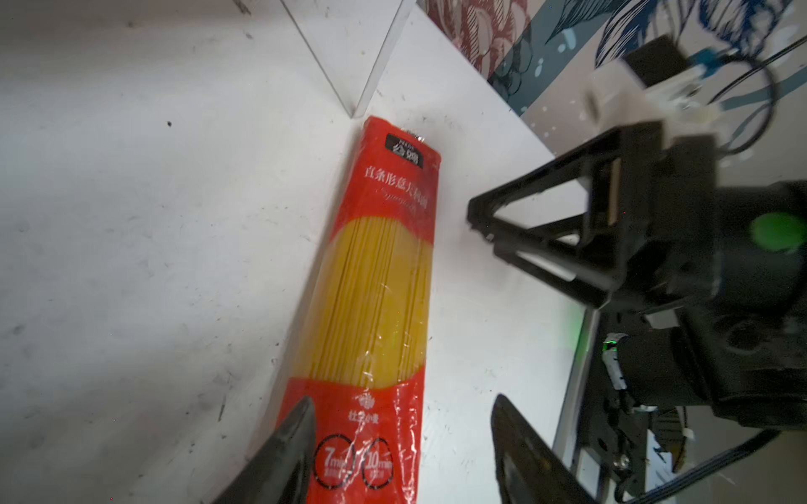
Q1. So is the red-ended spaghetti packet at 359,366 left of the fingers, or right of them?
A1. left

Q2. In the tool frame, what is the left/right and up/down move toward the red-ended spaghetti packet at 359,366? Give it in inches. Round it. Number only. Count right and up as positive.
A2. -1, -2

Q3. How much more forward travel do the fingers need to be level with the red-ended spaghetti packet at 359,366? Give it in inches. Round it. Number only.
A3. 2

